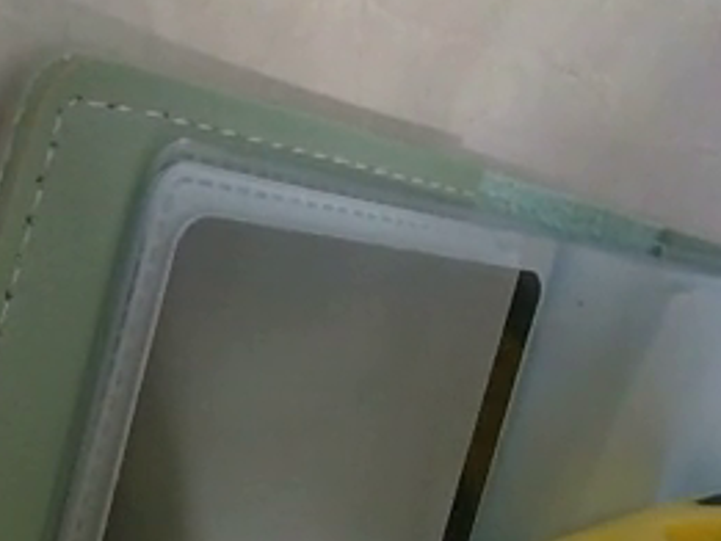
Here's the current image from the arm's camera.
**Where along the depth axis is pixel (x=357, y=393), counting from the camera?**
112 mm

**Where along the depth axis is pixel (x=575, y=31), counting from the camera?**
132 mm

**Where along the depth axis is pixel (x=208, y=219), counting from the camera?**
90 mm

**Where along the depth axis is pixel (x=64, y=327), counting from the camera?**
82 mm

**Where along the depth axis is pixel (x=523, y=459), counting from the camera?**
141 mm

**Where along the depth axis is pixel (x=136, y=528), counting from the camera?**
94 mm

